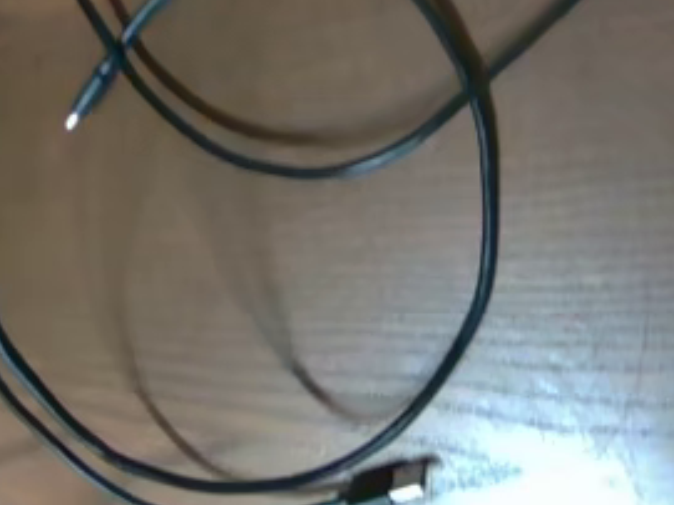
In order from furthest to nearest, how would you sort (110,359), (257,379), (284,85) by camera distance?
(110,359)
(257,379)
(284,85)

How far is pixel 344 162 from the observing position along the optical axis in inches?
11.04

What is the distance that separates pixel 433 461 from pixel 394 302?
58 mm

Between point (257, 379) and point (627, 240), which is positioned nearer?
point (627, 240)

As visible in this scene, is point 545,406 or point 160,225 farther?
point 160,225

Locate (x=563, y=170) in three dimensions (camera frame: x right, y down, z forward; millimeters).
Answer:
(68, -25, 251)

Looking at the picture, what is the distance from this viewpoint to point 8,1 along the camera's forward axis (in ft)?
1.090

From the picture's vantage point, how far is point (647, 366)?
0.249m

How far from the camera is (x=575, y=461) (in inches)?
10.32

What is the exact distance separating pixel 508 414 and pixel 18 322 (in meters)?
0.222

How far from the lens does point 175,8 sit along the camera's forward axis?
299 millimetres

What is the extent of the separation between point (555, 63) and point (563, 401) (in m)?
0.105

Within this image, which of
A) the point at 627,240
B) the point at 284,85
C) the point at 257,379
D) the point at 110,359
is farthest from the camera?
the point at 110,359

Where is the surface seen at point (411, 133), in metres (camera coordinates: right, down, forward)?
(0.024, -0.039, 0.268)

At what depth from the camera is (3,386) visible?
37.0 centimetres

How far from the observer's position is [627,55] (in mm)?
239

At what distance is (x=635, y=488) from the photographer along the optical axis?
0.839 feet

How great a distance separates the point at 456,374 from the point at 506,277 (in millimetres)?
38

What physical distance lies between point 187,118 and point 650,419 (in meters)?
0.190

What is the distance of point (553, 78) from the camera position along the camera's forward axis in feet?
0.813

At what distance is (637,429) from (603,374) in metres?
0.019

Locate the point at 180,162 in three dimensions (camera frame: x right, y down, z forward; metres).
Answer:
(-0.061, -0.034, 0.309)

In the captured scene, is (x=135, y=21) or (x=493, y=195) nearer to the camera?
(x=493, y=195)
